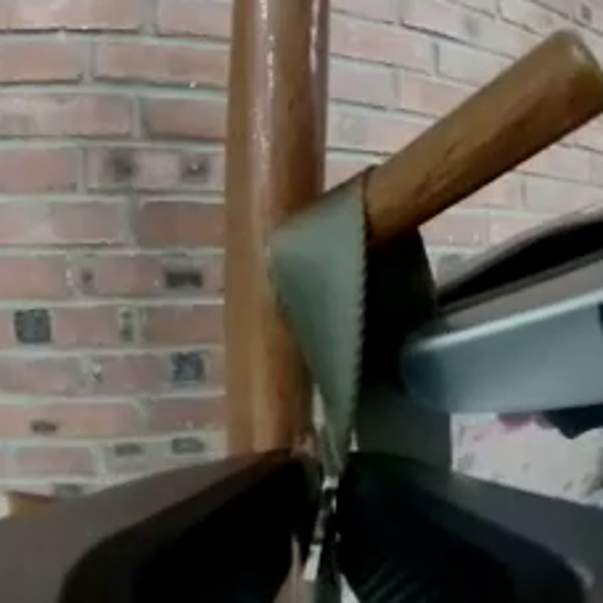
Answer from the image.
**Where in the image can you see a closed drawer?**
no closed drawer in view

**Locate a peg with one point.**
493,133

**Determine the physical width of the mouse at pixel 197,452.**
not in the image

